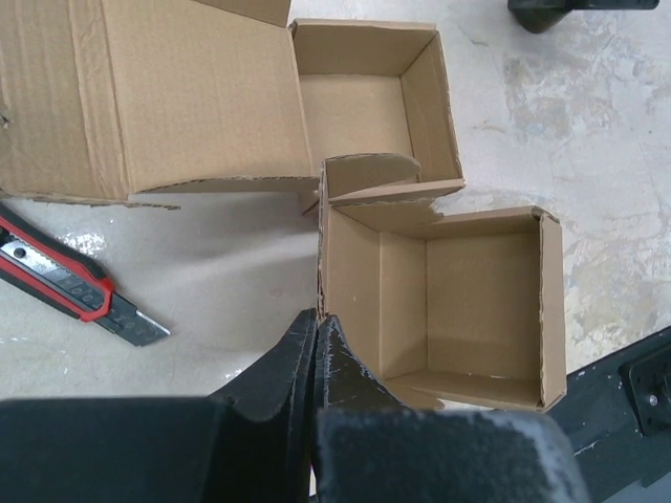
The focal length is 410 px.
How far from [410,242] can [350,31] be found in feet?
0.471

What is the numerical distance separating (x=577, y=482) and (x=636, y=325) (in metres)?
0.469

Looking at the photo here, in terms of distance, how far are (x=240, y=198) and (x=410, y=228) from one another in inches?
4.65

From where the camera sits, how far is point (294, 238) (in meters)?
0.294

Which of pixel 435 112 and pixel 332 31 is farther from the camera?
pixel 435 112

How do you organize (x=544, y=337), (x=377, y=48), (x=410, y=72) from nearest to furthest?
(x=544, y=337)
(x=377, y=48)
(x=410, y=72)

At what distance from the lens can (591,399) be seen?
37.0 centimetres

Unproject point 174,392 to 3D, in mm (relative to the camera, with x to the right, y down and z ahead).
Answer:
(-107, 88, 259)

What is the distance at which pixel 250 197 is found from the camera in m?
0.286

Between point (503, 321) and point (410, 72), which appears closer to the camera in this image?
point (503, 321)

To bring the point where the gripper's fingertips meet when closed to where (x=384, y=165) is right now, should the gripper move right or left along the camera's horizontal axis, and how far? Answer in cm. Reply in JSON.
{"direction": "right", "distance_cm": 2.4}

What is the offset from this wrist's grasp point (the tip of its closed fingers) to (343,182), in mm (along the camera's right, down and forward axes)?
(9, -52, 11)

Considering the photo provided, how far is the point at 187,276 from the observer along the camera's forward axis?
0.877ft

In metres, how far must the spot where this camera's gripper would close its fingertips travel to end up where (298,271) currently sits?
0.147

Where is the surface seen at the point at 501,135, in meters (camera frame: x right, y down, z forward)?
(0.143, -0.107, 0.365)

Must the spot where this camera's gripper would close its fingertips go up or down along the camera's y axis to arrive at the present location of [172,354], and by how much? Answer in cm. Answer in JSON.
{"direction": "down", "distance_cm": 4.0}

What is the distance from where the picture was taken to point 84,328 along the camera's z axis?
0.803 feet

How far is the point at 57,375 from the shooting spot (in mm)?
238

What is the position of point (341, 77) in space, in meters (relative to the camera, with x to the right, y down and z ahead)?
(-0.001, -0.138, 0.316)

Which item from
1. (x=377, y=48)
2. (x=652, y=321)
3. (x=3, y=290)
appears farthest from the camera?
(x=652, y=321)

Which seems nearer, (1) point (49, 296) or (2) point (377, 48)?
(1) point (49, 296)

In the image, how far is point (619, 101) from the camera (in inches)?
16.61

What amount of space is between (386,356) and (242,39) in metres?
0.209

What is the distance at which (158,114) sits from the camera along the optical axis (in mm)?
185

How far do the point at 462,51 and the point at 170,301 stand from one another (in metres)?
0.317

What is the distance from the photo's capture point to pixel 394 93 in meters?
0.331

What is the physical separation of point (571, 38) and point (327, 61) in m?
0.280
